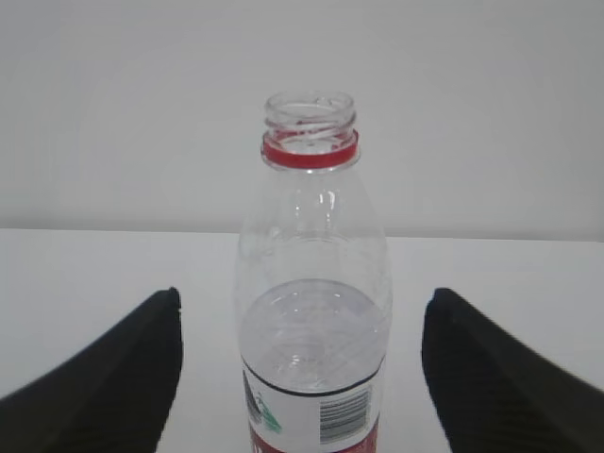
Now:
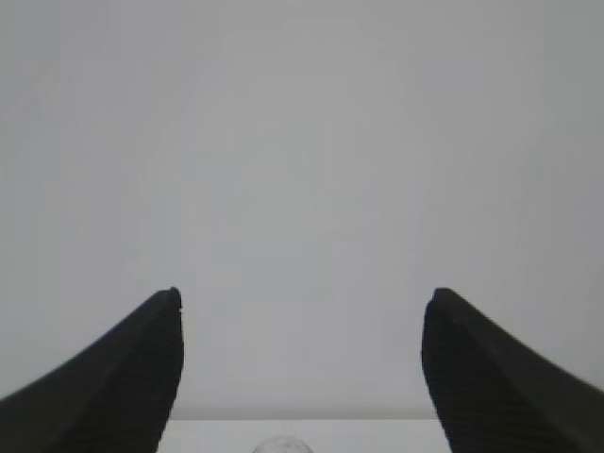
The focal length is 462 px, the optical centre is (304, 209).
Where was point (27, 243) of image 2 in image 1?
[25, 38]
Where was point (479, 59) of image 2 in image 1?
out of view
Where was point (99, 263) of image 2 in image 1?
[104, 65]
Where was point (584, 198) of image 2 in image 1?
out of view
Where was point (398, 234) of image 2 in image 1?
[445, 32]
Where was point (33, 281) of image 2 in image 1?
[36, 86]
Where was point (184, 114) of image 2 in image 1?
out of view
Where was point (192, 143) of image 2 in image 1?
out of view
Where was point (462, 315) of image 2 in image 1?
on the gripper
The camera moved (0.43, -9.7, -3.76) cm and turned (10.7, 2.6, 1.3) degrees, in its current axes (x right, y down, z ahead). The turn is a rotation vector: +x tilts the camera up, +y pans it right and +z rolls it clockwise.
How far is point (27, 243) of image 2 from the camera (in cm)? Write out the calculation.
In image 1: (25, 38)
Lens distortion: small
Corrected for the turn = (25, 38) rotated by (-10.7, -2.6, -1.3) degrees = (7, 134)
Disparity in y = 134 - 243 = -109 px
Pixels from centre = 134 - 209 = -75 px
Depth = (focal length * move down - pixels from centre * move ahead) / disparity = (462 * (-9.7) - (-75) * (-3.76)) / (-109) = (-4481.4 - 282) / (-109) = -4763.4 / (-109) = 43.7 cm
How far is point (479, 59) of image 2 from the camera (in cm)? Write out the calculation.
In image 1: out of view, so can't triangulate
Depth: about 39.7 cm
